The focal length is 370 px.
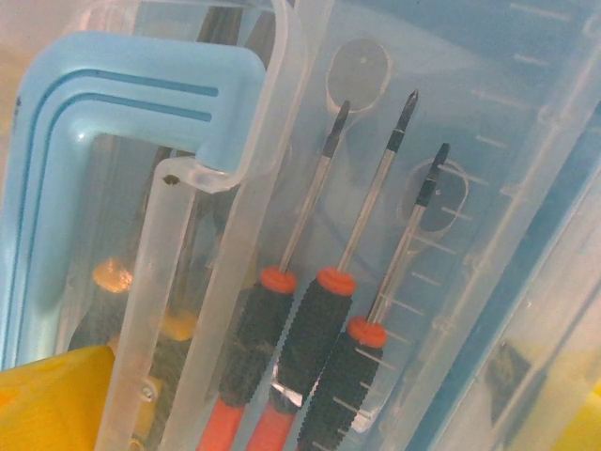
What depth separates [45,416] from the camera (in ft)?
0.24

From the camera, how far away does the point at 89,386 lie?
0.285 ft

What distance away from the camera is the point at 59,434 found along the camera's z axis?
0.08 m

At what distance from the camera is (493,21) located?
0.443 ft

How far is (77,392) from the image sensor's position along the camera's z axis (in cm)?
8.2
